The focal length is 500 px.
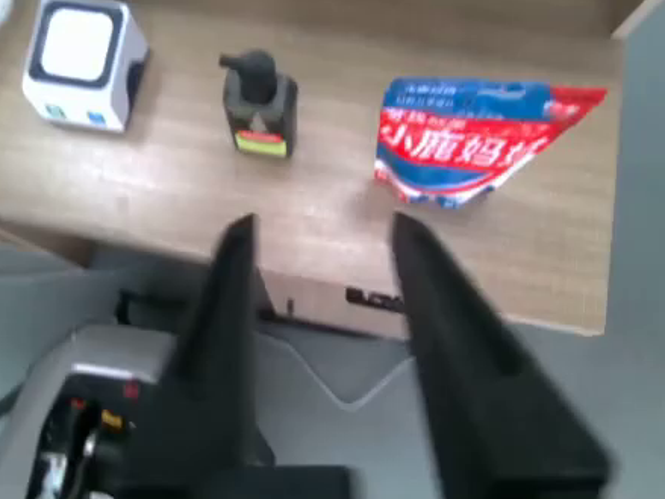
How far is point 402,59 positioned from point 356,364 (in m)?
0.814

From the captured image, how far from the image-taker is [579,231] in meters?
0.538

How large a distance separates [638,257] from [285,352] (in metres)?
0.932

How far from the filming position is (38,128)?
1.673ft

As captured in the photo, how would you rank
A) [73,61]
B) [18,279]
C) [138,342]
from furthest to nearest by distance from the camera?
[18,279] > [138,342] > [73,61]

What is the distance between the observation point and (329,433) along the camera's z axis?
1164mm

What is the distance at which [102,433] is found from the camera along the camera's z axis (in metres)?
0.931

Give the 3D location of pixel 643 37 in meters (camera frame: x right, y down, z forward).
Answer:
(0.872, -0.600, 1.486)

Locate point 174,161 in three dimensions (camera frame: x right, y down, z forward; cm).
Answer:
(-16.9, -9.5, 51.5)

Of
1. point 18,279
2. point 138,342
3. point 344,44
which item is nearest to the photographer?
point 344,44

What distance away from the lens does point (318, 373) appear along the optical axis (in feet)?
3.928

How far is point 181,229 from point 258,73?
7.32 inches

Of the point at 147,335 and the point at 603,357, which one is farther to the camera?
the point at 603,357

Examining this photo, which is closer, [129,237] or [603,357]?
[129,237]

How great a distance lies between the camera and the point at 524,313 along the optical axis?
51.0 cm

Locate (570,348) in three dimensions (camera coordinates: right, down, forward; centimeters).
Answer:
(57.8, 24.2, 126.3)

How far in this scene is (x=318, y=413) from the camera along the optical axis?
3.848ft

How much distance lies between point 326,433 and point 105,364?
0.533m

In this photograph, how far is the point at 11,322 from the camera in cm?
112.2

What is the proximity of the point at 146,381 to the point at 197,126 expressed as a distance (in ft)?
1.952

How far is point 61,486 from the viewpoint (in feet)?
2.937

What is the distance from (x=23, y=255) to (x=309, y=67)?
993mm

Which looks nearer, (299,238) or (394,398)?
(299,238)
